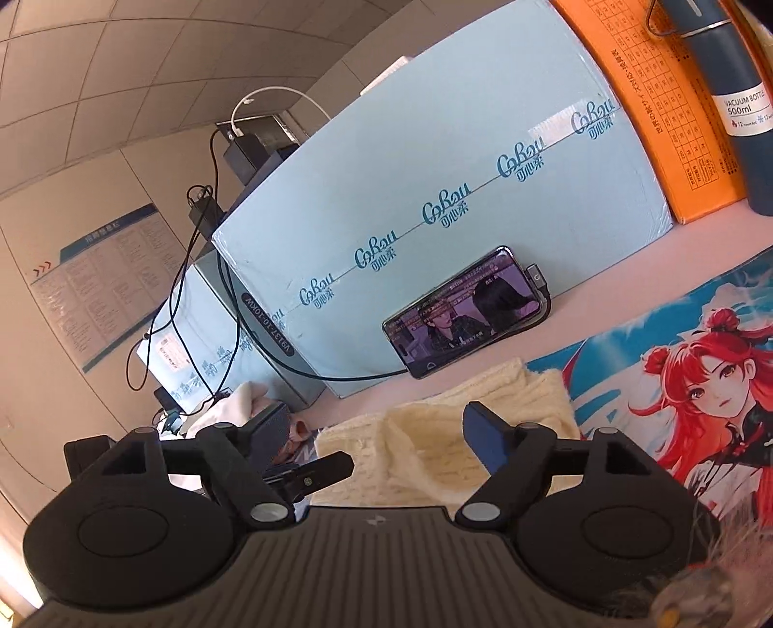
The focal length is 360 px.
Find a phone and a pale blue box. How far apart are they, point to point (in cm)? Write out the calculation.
Phone: at (492, 299), depth ≈ 34.4 cm
Pale blue box: at (487, 119), depth ≈ 28.3 cm
Offset in the image plane ≈ 16.5 cm
Depth offset = 34.4 - 28.3 = 6.1 cm
Distance = sqrt(offset in the image plane^2 + depth offset^2) = sqrt(16.5^2 + 6.1^2) = 17.6 cm
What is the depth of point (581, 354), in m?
0.248
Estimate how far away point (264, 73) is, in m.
2.778
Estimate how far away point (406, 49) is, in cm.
308.8
